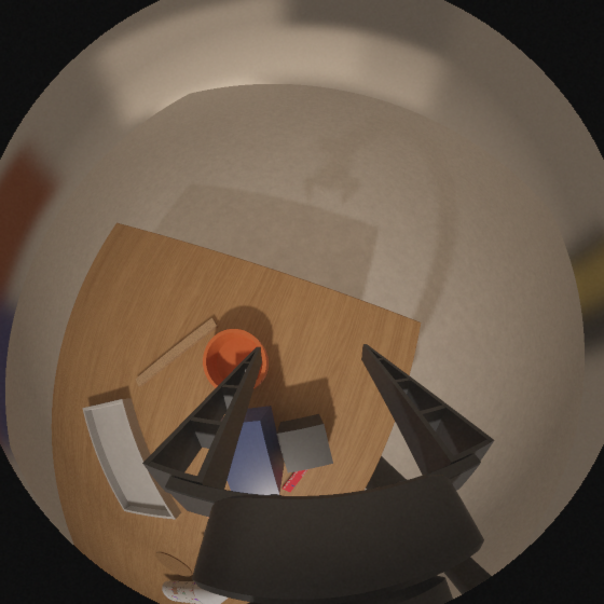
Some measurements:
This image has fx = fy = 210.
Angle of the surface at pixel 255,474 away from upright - 90 deg
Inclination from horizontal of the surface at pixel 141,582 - 0 deg
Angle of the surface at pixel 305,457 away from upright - 90 deg
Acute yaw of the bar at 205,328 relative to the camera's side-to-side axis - 38 deg
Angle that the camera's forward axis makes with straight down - 18 deg
